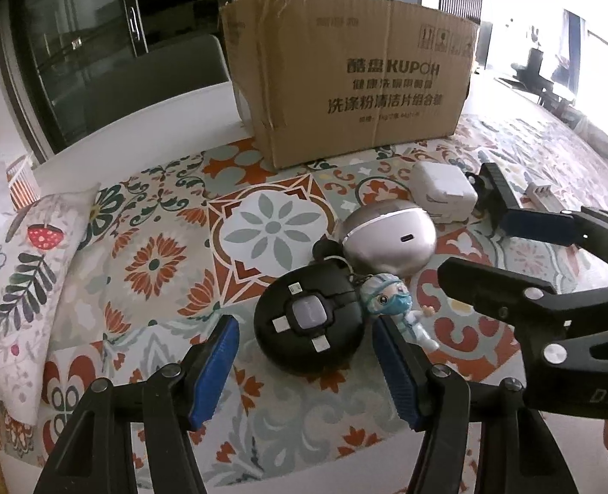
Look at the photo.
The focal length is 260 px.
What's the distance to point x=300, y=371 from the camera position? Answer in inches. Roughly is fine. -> 4 inches
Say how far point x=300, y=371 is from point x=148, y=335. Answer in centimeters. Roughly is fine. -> 10 centimeters
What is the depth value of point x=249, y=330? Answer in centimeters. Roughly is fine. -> 14 centimeters
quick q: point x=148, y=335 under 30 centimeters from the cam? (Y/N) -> Y
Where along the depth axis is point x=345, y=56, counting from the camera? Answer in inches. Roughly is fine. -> 6 inches
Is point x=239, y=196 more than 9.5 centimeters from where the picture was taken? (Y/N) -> Y
